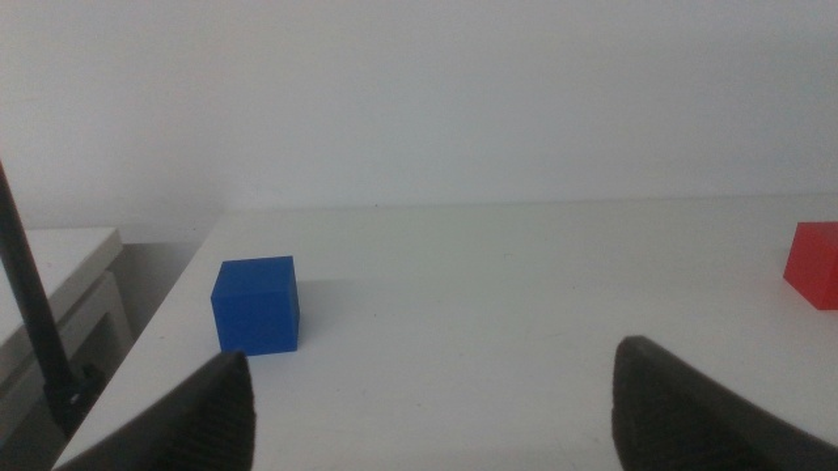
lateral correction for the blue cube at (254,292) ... left
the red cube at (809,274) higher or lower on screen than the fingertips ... higher
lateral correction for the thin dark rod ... left
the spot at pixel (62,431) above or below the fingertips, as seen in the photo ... below
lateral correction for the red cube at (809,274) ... right
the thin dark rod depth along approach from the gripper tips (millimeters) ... 272
